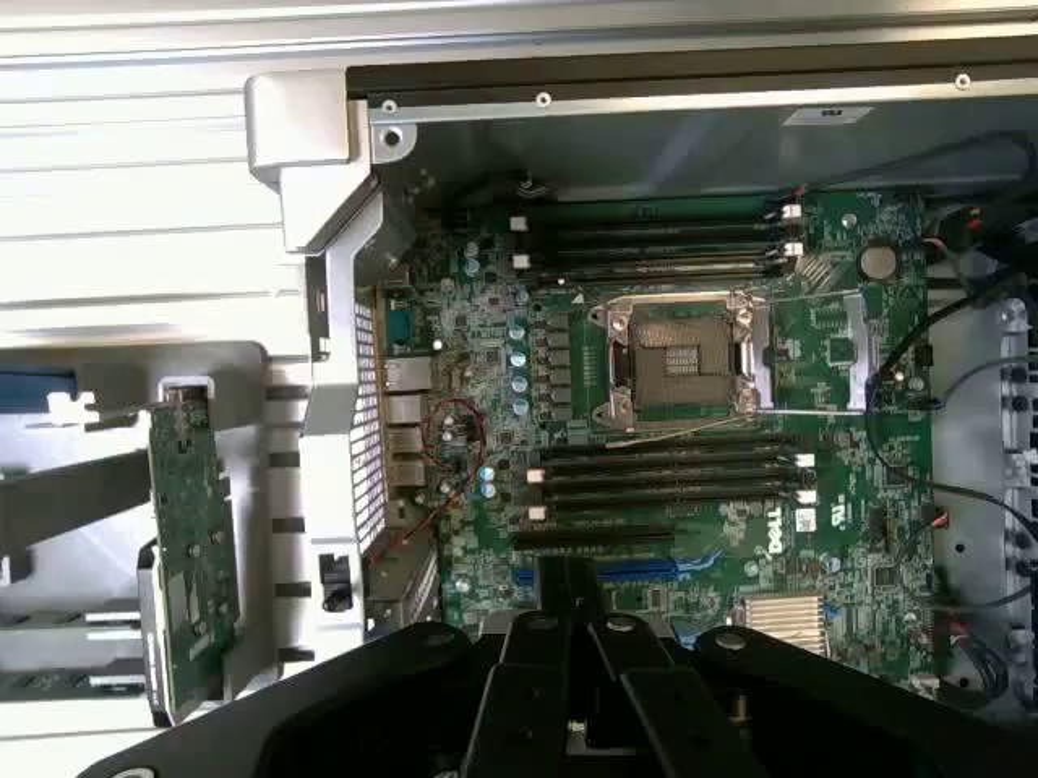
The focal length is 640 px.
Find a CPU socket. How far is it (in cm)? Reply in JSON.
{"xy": [683, 349], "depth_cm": 35.8}
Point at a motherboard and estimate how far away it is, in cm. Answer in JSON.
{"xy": [628, 381], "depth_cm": 35.8}
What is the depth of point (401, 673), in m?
0.093
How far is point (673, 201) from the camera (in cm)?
35.5
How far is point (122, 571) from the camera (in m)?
0.373
